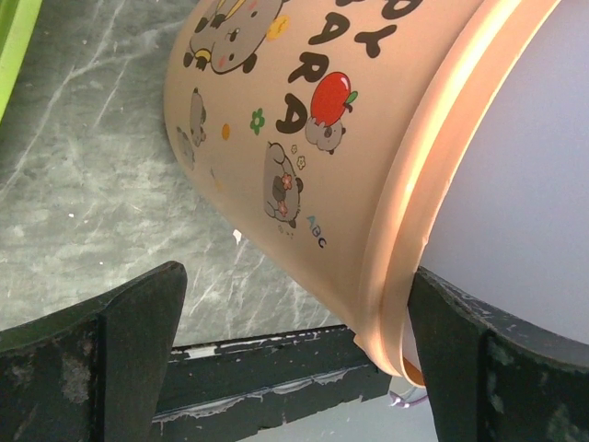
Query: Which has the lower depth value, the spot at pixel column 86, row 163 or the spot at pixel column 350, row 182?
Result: The spot at pixel column 350, row 182.
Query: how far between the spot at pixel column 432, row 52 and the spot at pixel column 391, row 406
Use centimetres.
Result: ~64.8 cm.
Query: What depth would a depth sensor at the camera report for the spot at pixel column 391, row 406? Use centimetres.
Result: ~64.1 cm.
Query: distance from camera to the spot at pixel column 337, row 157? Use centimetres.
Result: ~13.1 cm.
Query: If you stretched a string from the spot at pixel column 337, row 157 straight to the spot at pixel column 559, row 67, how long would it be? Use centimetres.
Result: ~6.8 cm.
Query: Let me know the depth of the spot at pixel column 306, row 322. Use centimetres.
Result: ~48.4 cm.
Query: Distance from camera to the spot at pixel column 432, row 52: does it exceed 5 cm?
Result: Yes.
